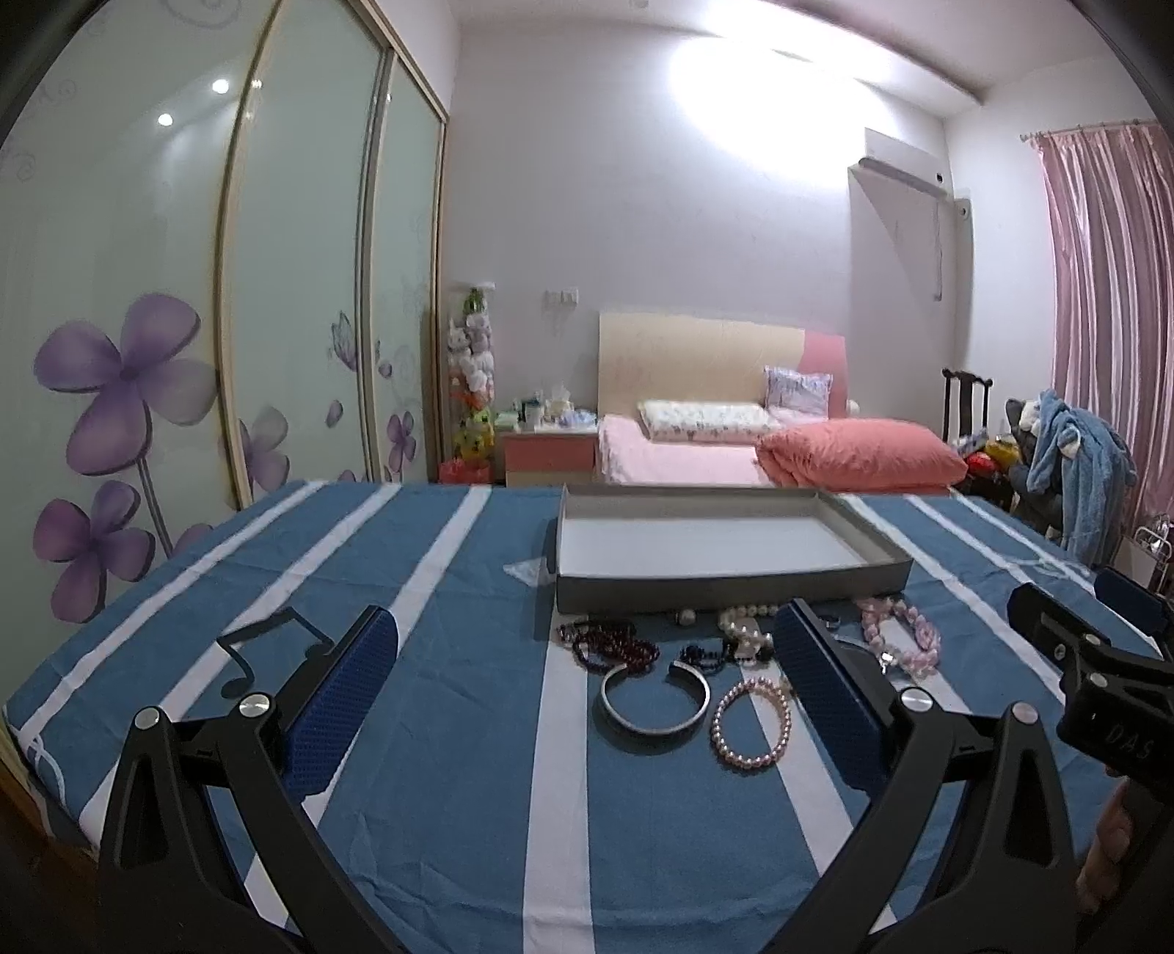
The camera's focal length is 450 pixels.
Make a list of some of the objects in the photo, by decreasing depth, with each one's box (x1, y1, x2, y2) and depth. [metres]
- white floral pillow: [765, 366, 833, 418], 2.244 m
- white floral pillow: [638, 400, 779, 445], 2.011 m
- pink folded quilt: [756, 418, 967, 493], 1.257 m
- gray rectangular tray: [556, 484, 913, 614], 0.436 m
- white bead bracelet: [718, 604, 780, 662], 0.318 m
- dark red bead bracelet: [559, 619, 660, 674], 0.295 m

